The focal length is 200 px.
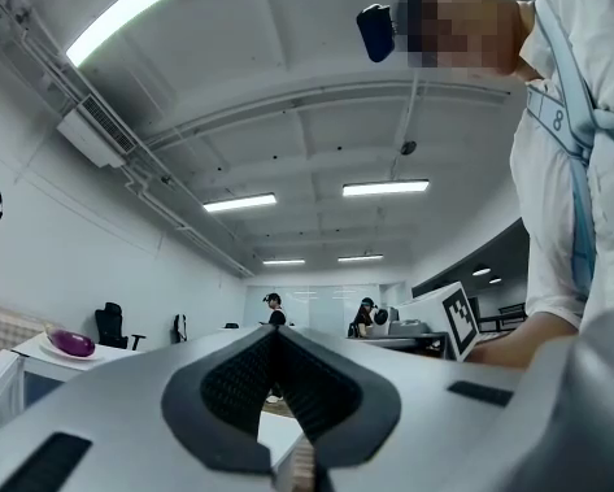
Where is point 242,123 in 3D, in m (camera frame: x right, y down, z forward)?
(-0.880, -1.746, 2.387)

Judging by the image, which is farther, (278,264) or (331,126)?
(278,264)

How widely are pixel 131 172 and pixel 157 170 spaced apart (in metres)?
0.59

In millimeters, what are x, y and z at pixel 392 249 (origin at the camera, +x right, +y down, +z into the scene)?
(2846, 145, 6413)

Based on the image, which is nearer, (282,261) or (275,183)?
(275,183)

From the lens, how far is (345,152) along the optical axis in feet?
10.09

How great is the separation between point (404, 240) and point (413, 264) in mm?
852

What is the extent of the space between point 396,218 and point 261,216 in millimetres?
3652

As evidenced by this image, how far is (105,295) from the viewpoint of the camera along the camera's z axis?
2023mm

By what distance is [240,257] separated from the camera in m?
6.13

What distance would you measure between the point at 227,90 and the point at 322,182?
243.5 centimetres

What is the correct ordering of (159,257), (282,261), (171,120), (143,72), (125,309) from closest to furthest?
1. (143,72)
2. (171,120)
3. (125,309)
4. (159,257)
5. (282,261)

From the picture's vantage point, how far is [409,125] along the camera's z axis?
2508 mm

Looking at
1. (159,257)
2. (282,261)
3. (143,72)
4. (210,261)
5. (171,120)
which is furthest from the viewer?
(282,261)

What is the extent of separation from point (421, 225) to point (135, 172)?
6721 mm

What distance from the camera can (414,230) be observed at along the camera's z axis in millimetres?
5663

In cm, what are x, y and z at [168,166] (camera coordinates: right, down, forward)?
(-253.3, -146.8, 289.4)

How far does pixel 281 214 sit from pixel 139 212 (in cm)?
322.5

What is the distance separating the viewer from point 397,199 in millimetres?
4349

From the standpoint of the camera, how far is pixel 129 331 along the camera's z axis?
2.36 meters

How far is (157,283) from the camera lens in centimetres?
312.2

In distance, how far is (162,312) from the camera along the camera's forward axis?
3173mm

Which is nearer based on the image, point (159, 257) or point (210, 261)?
point (159, 257)
